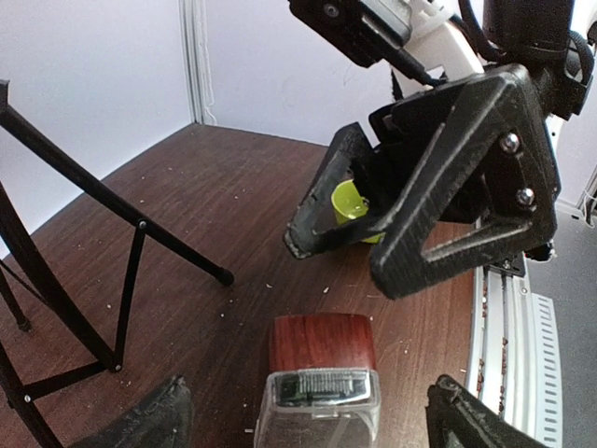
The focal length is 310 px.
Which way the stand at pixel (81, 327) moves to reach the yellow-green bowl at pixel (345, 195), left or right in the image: right.
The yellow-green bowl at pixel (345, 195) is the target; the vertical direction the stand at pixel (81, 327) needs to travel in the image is up.
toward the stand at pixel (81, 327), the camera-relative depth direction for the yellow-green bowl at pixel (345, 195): closer
